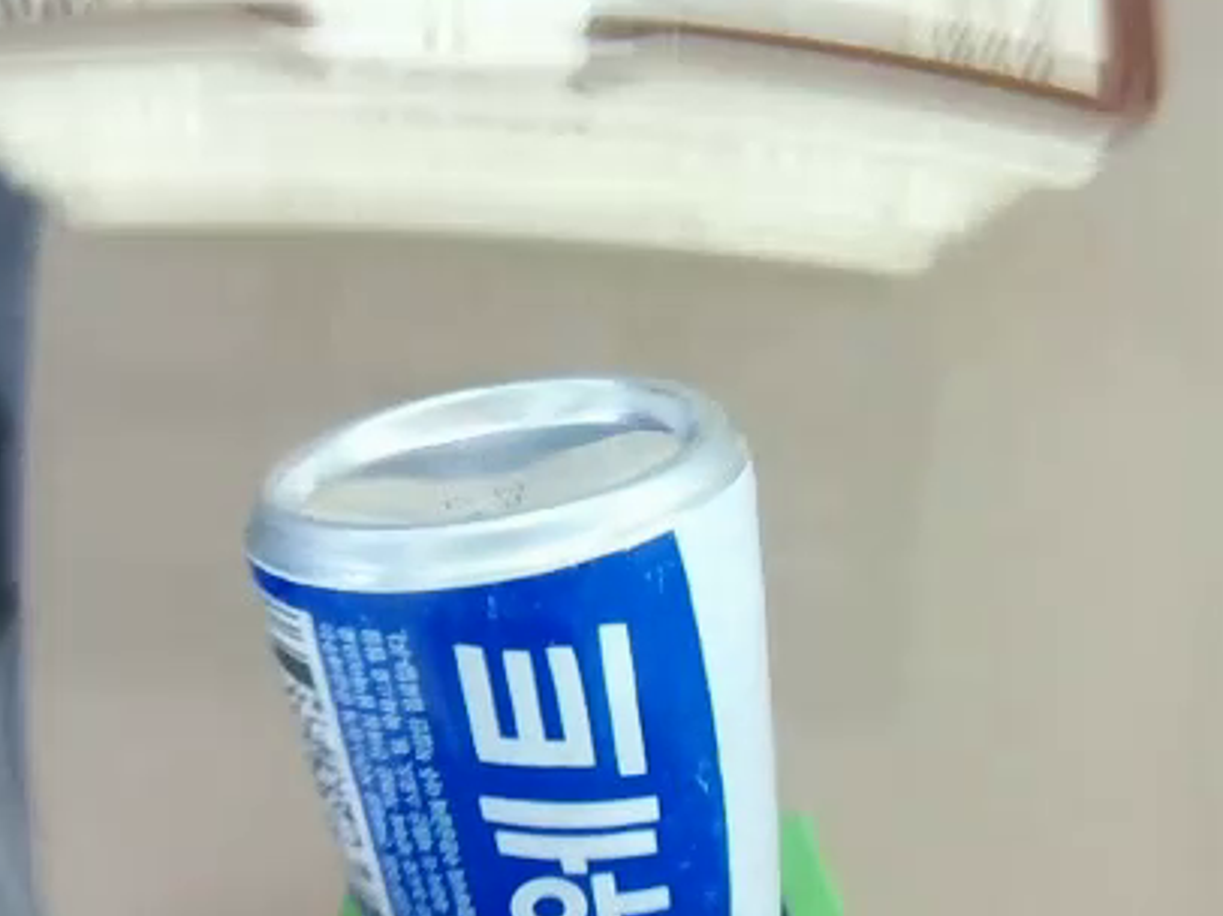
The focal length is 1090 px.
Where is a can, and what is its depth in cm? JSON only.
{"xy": [510, 574], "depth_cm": 9.5}
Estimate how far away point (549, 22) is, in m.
0.255
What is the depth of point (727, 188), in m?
0.360
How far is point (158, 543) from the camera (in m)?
0.476
